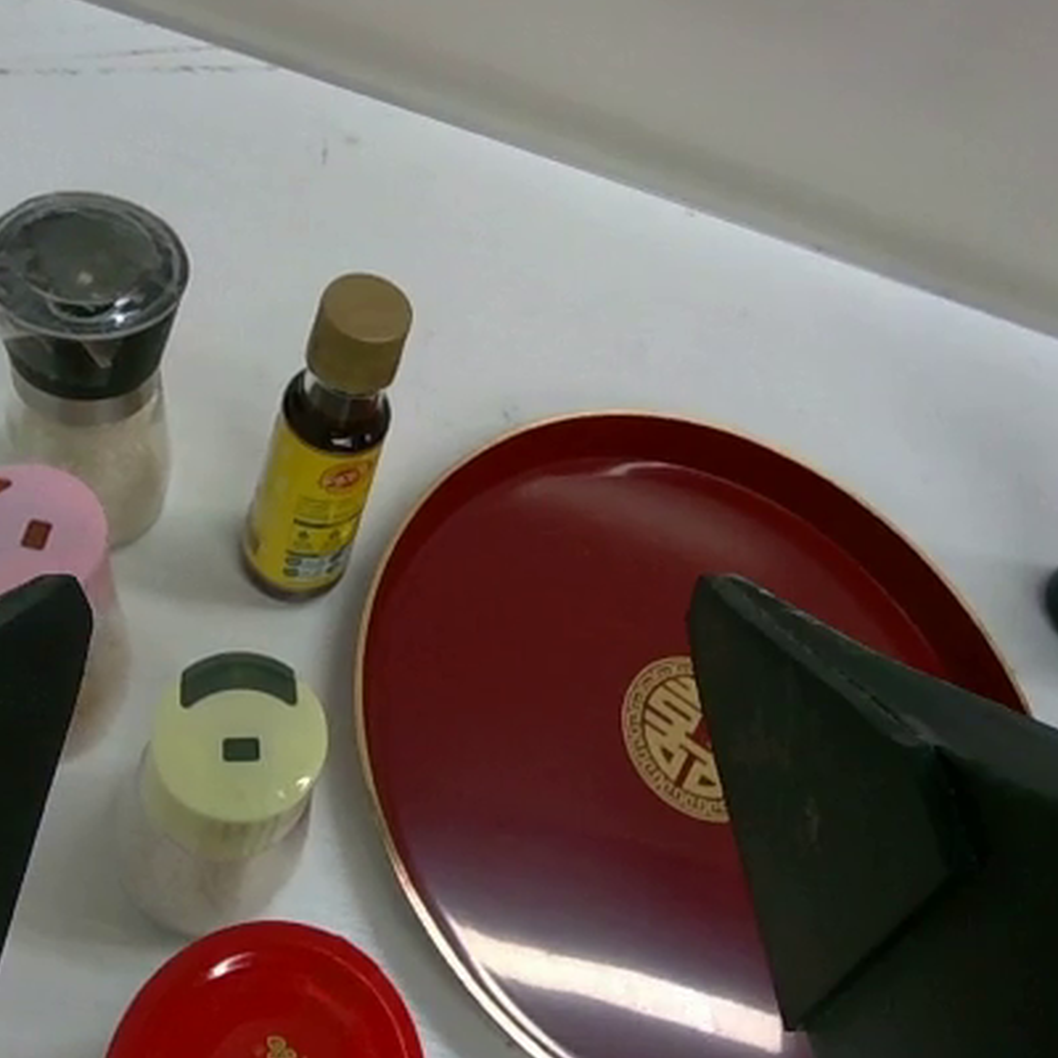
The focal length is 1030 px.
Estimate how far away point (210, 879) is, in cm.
29.3
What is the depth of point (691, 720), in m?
0.427
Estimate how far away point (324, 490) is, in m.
0.355
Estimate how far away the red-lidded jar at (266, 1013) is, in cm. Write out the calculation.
Physical size ≈ 5.9 cm
Opposite edges: (125, 1013), (408, 1013)
Size in the image = 408 − 125 = 283 px
Distance from the camera = focal length × physical size / size in the image = 1030 × 5.9 / 283 = 21.5 cm
